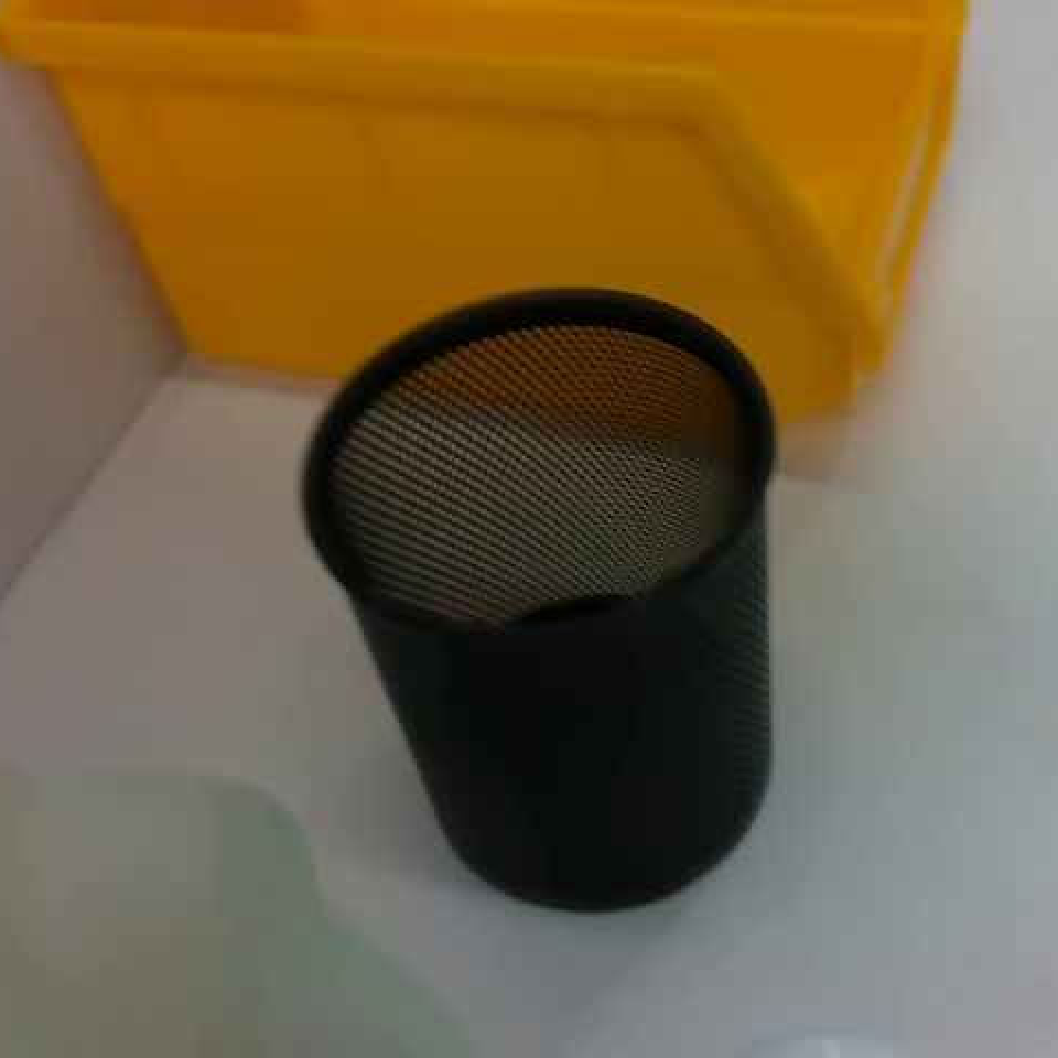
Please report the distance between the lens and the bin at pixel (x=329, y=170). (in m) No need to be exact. The bin at pixel (x=329, y=170) sits about 0.33 meters away.
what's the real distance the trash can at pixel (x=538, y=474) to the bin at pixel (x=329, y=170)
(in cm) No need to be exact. Just about 10 centimeters.
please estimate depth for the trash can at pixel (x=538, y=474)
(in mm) The depth is 289 millimeters.
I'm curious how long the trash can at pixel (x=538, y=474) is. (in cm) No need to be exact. around 12 centimeters
